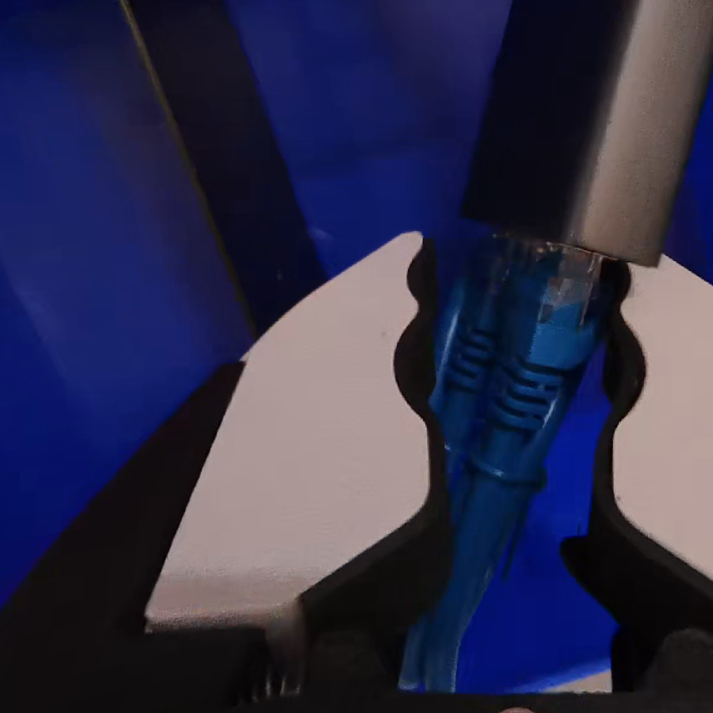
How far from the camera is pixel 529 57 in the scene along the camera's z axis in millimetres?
108

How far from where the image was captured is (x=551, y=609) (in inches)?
8.74

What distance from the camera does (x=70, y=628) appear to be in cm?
7.3

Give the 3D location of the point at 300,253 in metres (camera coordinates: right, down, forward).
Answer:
(-0.015, -0.035, 0.226)

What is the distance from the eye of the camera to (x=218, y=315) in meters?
0.254

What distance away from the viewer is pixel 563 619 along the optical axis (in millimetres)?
217

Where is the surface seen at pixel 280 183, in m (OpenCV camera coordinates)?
(-0.021, -0.057, 0.223)

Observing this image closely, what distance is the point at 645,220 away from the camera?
0.287 feet

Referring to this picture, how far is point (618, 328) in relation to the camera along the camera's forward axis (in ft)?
0.316

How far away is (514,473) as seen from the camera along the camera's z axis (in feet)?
0.369

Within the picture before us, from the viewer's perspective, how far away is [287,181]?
0.229 meters

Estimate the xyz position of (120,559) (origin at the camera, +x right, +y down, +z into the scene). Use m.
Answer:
(-0.022, 0.019, 0.078)
